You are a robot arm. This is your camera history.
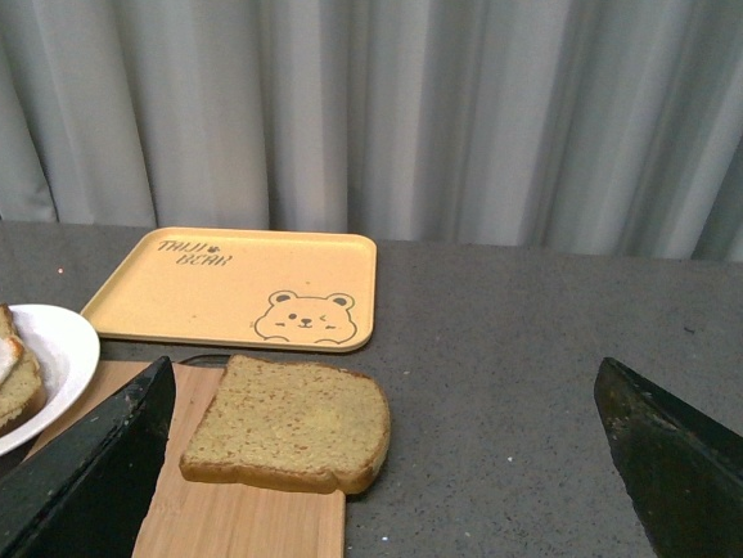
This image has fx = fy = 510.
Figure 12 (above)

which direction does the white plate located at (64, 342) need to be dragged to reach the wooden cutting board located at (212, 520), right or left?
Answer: Right
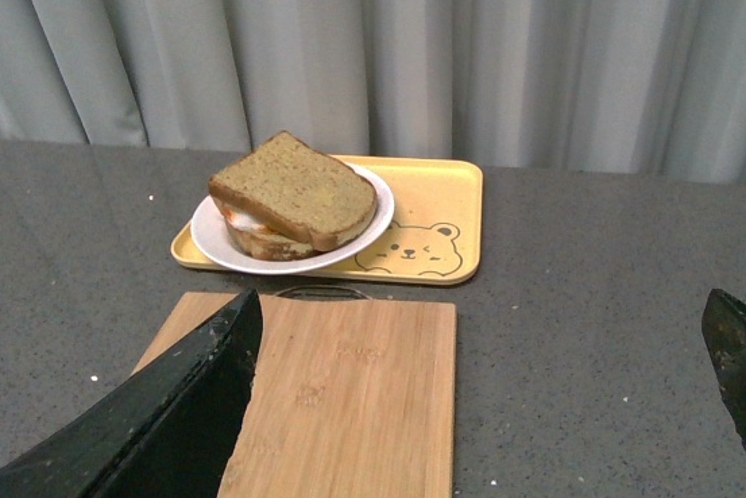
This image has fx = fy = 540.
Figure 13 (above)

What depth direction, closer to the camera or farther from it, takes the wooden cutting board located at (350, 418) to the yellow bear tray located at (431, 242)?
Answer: Farther
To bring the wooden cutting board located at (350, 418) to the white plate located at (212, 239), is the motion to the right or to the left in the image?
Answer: Left
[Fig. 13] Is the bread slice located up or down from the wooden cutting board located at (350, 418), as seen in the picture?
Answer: Up
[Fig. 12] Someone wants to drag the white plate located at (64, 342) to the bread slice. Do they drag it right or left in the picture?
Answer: Right
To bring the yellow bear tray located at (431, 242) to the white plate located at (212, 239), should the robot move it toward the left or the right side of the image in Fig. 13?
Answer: Left
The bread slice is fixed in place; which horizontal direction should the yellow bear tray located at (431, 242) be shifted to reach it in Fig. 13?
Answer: Left
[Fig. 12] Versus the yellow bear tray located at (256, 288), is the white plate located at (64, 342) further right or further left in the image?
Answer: Left
